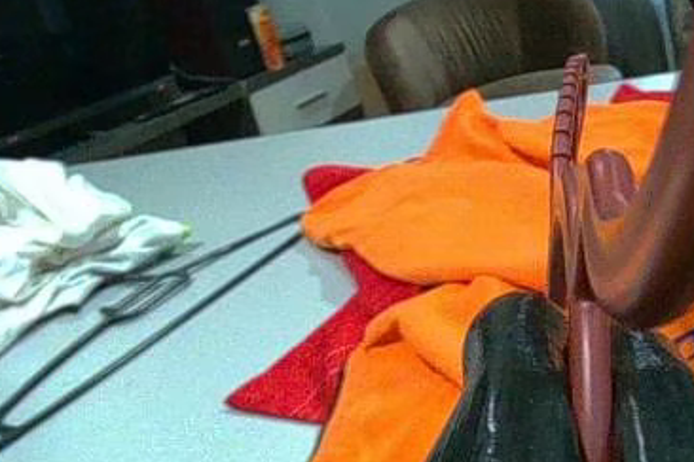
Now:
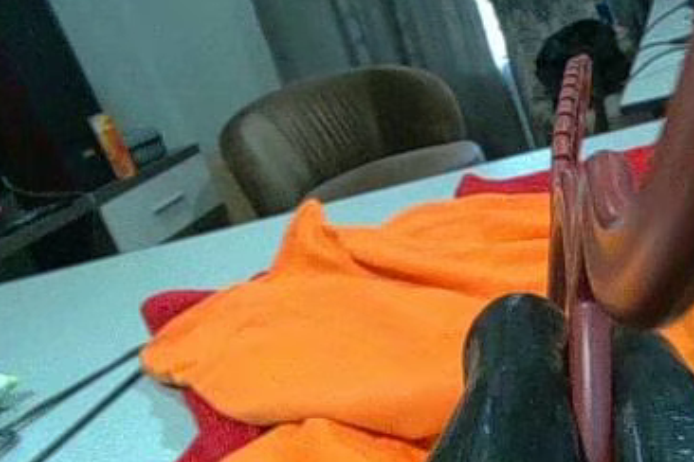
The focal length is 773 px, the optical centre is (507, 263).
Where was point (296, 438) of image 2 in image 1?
[463, 294]
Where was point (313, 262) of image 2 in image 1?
[471, 149]
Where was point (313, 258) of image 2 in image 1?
[471, 145]
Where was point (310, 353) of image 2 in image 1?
[470, 226]
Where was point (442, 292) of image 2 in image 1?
hidden
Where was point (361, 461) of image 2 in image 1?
hidden
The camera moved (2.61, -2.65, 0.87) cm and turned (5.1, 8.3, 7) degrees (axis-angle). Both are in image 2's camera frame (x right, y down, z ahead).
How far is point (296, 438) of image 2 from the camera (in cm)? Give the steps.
In image 1: (463, 294)
Lens distortion: small
Corrected for the turn = (463, 294) rotated by (-5.1, -8.3, -7) degrees = (357, 377)
Parallax in x = 357 - 296 = 61 px
Pixels from centre = 357 - 507 = -150 px
Depth = (focal length * move right - pixels from centre * move ahead) / parallax = (773 * 2.61 - (-150) * 0.87) / 61 = (2017.53 - (-130.5)) / 61 = 2148.03 / 61 = 35.2 cm
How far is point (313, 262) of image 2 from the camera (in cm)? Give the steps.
In image 1: (471, 149)
Lens distortion: small
Corrected for the turn = (471, 149) rotated by (-5.1, -8.3, -7) degrees = (349, 229)
Parallax in x = 349 - 313 = 36 px
Pixels from centre = 349 - 507 = -158 px
Depth = (focal length * move right - pixels from centre * move ahead) / parallax = (773 * 2.61 - (-158) * 0.87) / 36 = (2017.53 - (-137.46)) / 36 = 2154.99 / 36 = 59.9 cm
